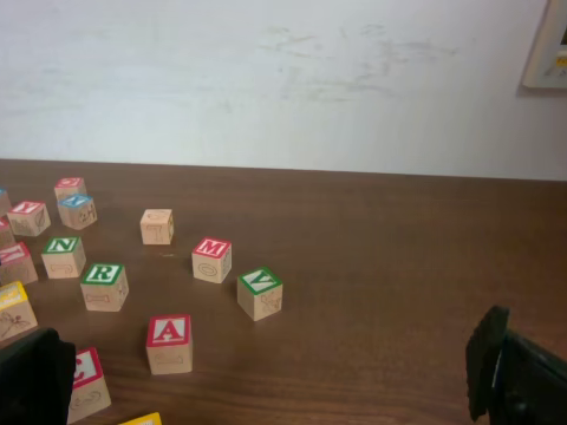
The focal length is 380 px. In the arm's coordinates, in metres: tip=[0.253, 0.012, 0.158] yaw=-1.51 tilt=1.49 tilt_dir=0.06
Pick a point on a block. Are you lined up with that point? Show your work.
Block: pixel (6, 302)
Spot straight below the gripper: below the image
Error right in the image ≈ -0.198 m
Error up in the image ≈ 0.166 m
Image right, in the arm's axes = (cos(yaw), sin(yaw)) = (cos(-1.51), sin(-1.51)) = (0.061, -0.998)
Image up, in the arm's axes = (-sin(yaw), cos(yaw)) = (0.998, 0.061)
Move = error right × image right + error up × image up = -0.198 × (0.061, -0.998) + 0.166 × (0.998, 0.061) = (0.154, 0.208) m
New position = tip + move = (0.253, 0.012) + (0.154, 0.208) = (0.407, 0.220) m
Length of the move = √(0.154² + 0.208²) = 0.259 m
Lined up (within 0.02 m)? 0.259 ≥ 0.02, so no
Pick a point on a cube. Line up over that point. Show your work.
Cube: pixel (260, 285)
Spot straight below the gripper: below the image
Error right in the image ≈ 0.008 m
Error up in the image ≈ 0.191 m
Image right, in the arm's axes = (cos(yaw), sin(yaw)) = (cos(-1.51), sin(-1.51)) = (0.061, -0.998)
Image up, in the arm's axes = (-sin(yaw), cos(yaw)) = (0.998, 0.061)
Move = error right × image right + error up × image up = 0.008 × (0.061, -0.998) + 0.191 × (0.998, 0.061) = (0.191, 0.004) m
New position = tip + move = (0.253, 0.012) + (0.191, 0.004) = (0.444, 0.016) m
Length of the move = √(0.191² + 0.004²) = 0.191 m
Lined up before moving (within 0.02 m)? 0.191 ≥ 0.02, so no
